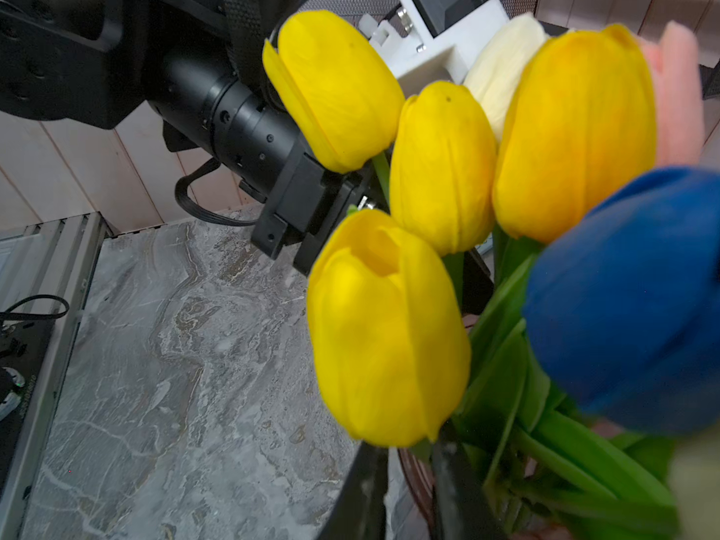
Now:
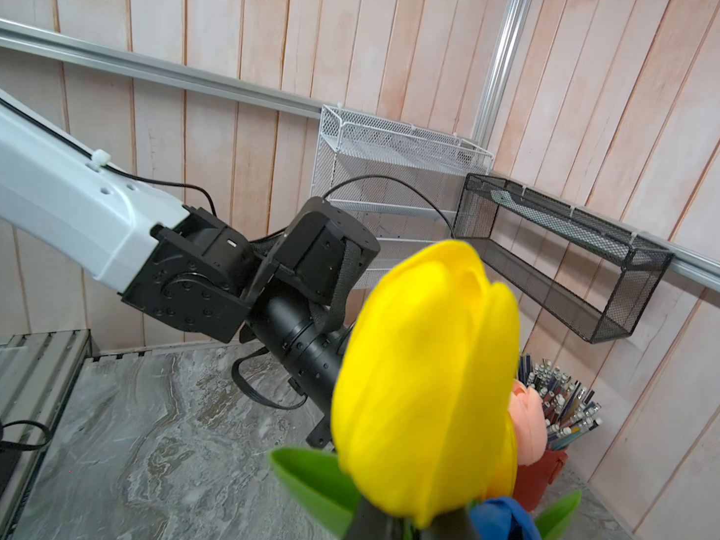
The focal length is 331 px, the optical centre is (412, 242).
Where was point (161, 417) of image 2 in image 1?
[183, 280]
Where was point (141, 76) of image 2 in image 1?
out of view
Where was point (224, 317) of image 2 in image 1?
[69, 76]
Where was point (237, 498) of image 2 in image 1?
[270, 342]
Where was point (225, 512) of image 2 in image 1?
[259, 355]
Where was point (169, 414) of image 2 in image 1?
[190, 277]
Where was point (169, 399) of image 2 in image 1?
[188, 263]
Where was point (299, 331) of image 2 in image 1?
[219, 93]
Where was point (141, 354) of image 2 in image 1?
[156, 228]
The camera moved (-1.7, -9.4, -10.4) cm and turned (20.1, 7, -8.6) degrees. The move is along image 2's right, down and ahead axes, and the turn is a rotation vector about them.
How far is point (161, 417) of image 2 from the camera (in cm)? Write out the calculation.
Same point in image 1: (183, 280)
Lens distortion: small, but non-square pixels can throw off triangulation
Depth ≈ 47.9 cm
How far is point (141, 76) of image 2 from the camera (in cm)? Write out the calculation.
Same point in image 1: out of view, so can't triangulate
Depth ≈ 47.3 cm
